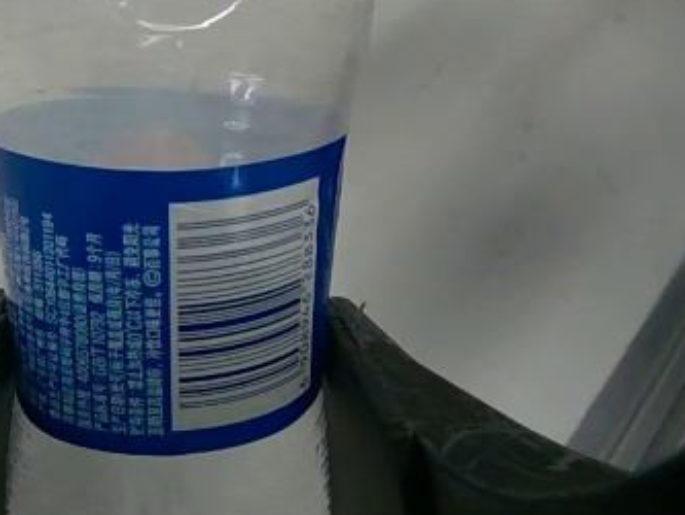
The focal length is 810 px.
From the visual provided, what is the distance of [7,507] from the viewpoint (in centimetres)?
12.3

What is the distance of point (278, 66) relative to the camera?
4.00 inches

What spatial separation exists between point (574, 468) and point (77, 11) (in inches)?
2.80

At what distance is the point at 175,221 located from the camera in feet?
0.33

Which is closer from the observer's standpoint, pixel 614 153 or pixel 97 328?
pixel 97 328

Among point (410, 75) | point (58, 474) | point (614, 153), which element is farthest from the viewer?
point (614, 153)

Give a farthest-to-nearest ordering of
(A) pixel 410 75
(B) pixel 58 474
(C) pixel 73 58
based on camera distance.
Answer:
(A) pixel 410 75, (B) pixel 58 474, (C) pixel 73 58

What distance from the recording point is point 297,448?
126 mm

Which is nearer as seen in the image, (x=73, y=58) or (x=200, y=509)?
(x=73, y=58)

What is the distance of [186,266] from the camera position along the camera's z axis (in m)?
0.10

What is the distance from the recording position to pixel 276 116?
103 millimetres

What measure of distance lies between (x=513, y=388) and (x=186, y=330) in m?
0.28

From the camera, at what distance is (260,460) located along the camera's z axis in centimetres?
12.0

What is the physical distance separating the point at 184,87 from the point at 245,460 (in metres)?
0.06

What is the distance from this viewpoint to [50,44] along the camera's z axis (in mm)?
92

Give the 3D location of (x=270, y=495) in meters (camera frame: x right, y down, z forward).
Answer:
(-0.011, 0.036, 0.125)

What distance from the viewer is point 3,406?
0.12m

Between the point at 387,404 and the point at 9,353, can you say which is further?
the point at 9,353

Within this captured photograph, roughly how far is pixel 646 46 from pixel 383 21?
0.17m

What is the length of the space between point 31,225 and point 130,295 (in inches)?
0.64

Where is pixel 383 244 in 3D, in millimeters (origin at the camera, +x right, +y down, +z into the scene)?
(16, -6, 347)

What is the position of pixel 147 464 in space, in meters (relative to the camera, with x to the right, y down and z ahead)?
(-0.028, 0.029, 0.113)
